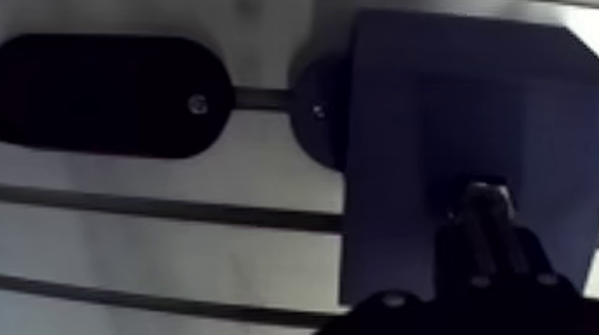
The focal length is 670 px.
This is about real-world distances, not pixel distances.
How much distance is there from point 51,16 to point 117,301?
0.134 m

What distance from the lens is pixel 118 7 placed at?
0.236 meters

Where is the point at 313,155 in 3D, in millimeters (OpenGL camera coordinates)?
(5, 4, -244)

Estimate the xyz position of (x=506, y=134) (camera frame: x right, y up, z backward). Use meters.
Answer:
(0.054, 0.009, -0.168)

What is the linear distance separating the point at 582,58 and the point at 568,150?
0.110 feet

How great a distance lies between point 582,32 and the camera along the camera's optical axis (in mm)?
220

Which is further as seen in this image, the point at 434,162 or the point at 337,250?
the point at 337,250

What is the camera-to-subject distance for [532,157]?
16.9cm

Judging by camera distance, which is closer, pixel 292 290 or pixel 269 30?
pixel 269 30

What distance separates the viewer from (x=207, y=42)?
0.238m

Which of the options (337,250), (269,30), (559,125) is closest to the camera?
(559,125)

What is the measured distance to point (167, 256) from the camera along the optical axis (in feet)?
0.923

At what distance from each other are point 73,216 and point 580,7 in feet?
0.726

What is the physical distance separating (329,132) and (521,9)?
82 millimetres

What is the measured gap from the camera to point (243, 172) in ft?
0.853

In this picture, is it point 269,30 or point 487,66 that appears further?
point 269,30

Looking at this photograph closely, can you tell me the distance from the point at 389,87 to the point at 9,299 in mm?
234

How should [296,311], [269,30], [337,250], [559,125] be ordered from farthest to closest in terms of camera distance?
[296,311], [337,250], [269,30], [559,125]

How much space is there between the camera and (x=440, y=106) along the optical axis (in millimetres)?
167

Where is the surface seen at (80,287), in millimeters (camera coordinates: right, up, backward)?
(-104, -56, -301)

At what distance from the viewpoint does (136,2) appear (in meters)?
0.235

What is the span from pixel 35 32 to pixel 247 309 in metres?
0.151

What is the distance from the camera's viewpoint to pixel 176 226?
27.4 centimetres
